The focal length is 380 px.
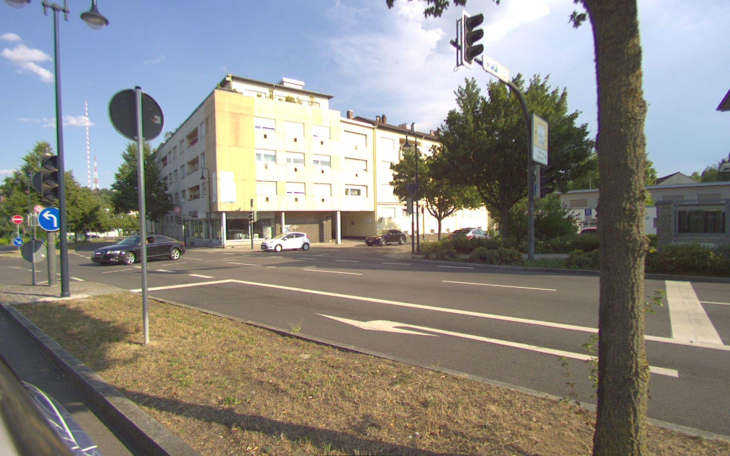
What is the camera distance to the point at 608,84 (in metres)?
1.81

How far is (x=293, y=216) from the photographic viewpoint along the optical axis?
37.8 meters

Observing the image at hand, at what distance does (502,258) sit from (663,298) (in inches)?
261

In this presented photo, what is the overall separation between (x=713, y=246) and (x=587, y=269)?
301 centimetres

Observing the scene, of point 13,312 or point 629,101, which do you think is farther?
point 13,312

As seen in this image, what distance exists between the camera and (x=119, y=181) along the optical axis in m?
51.8

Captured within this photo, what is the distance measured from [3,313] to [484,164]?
16.6 meters

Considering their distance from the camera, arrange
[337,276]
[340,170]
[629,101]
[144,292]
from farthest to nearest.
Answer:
[340,170] > [337,276] > [144,292] > [629,101]

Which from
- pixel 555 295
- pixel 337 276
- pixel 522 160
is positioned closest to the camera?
pixel 555 295

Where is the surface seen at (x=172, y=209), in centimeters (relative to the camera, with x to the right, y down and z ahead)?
(-2164, -196, 4382)

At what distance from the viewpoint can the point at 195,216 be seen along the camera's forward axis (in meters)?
38.6

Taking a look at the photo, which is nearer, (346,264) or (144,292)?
(144,292)

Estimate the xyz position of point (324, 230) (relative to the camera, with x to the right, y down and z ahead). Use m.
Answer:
(-3.68, 0.36, 39.79)

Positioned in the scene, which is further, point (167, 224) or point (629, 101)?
point (167, 224)

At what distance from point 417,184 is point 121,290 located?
19.8 m

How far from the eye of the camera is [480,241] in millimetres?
19205

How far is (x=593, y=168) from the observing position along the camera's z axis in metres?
17.2

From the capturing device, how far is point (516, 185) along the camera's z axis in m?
18.4

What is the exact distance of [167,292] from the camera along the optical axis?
9.58 meters

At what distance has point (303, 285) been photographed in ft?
34.4

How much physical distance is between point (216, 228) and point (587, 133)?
3199cm

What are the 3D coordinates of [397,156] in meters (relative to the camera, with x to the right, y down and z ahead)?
(4.54, -8.25, 45.66)

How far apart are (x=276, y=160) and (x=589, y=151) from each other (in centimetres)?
2527
